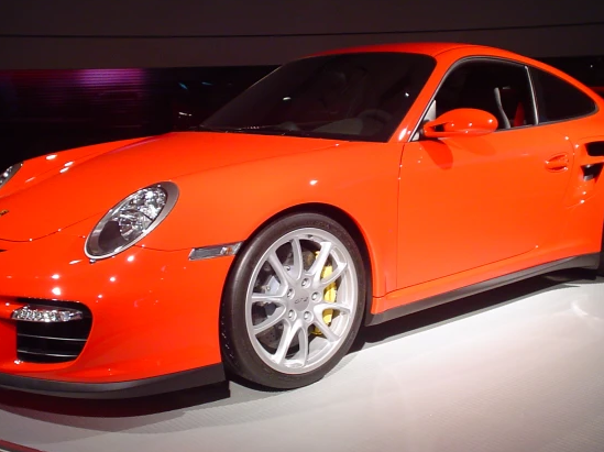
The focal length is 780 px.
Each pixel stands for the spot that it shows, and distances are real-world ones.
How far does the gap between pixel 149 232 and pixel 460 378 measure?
1.34m

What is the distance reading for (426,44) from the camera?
3.76 m

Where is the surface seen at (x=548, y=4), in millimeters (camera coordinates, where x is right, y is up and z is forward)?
(2216, 1989, 7045)

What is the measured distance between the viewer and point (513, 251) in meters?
3.66

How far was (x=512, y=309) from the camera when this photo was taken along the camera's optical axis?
3864 millimetres

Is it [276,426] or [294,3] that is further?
[294,3]

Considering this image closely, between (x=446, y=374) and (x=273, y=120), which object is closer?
(x=446, y=374)

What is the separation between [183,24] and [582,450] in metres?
5.37

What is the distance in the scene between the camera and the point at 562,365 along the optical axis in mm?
3165

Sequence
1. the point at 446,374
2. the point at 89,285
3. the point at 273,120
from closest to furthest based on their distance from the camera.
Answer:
the point at 89,285
the point at 446,374
the point at 273,120

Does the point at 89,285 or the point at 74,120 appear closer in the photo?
the point at 89,285

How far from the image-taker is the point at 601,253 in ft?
13.8

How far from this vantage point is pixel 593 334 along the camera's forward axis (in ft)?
11.5

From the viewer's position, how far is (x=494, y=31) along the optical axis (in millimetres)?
7180

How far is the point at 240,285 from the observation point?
2.65 metres

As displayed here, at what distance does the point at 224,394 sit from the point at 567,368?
1.36 meters

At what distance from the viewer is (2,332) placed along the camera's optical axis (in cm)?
252

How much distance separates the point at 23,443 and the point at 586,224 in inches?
114

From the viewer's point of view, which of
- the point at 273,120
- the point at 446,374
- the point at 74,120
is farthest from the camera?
the point at 74,120

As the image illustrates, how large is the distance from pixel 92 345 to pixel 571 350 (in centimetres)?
200

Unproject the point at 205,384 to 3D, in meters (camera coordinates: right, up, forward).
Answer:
(-0.33, -0.54, 2.67)

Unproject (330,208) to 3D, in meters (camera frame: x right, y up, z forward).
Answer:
(0.11, 0.07, 2.95)

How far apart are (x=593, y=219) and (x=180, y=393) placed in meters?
2.35
